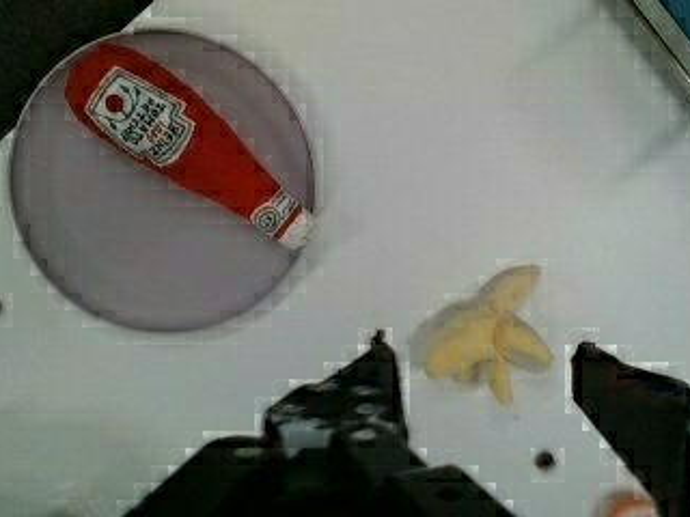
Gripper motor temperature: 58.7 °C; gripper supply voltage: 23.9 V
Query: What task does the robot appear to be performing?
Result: Possibly picking up the yellow object
Query: Give me the depth of the banana @ [488, 334]. Tell me briefly.
Result: Estimated at 22.5 inches.
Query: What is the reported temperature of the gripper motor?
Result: 58.7 °C
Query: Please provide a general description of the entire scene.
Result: A dark two-fingered gripper is positioned above a white surface, with a yellow object resembling a peeled banana between its fingers. To the upper left, a red Heinz ketchup bottle-shaped item with a white cap lies on a round greyish-purple plate. Part of an orange object is visible near the lower right edge.
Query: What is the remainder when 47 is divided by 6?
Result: 5
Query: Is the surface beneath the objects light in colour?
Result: Yes
Query: Is the distance from the camera to pixel [658, 466] smaller than the distance from the camera to pixel [650, 332]?
Result: Yes.
